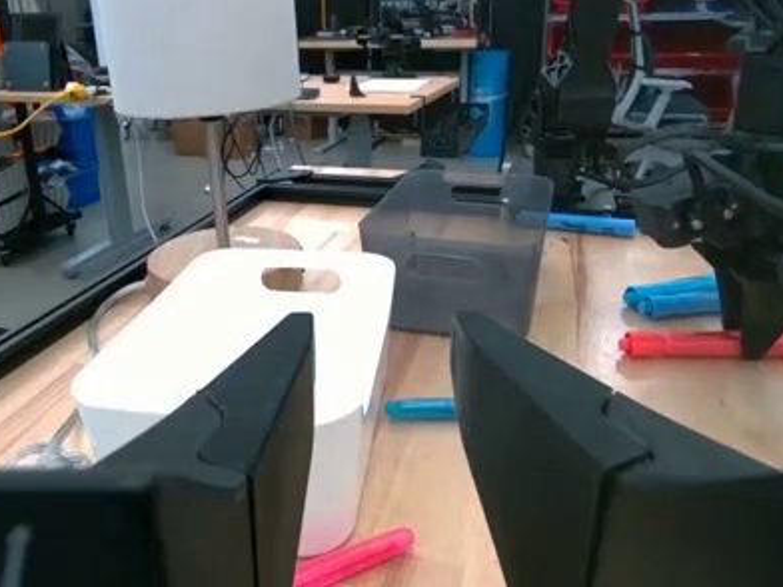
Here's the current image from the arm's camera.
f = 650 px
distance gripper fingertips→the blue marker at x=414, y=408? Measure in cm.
30.7 cm

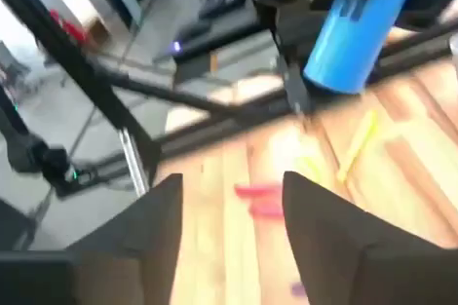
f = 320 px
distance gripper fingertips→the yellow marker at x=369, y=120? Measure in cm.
44.6 cm

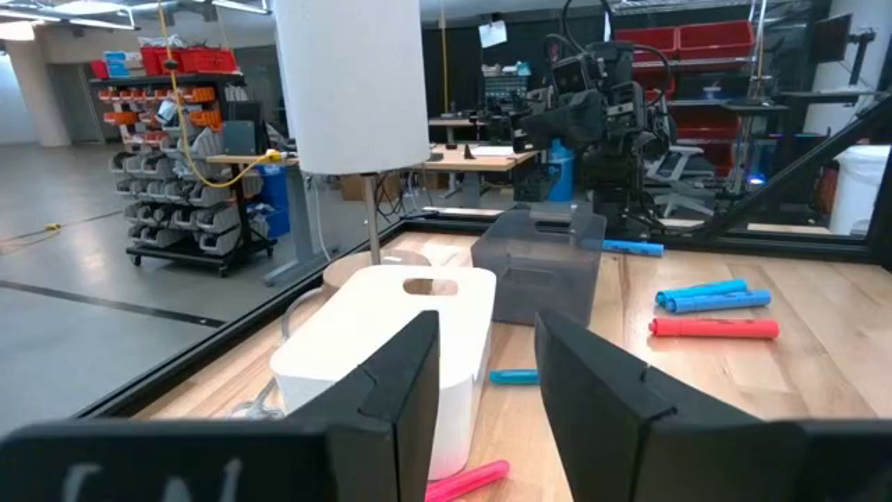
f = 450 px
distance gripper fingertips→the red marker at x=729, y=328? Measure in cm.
44.1 cm

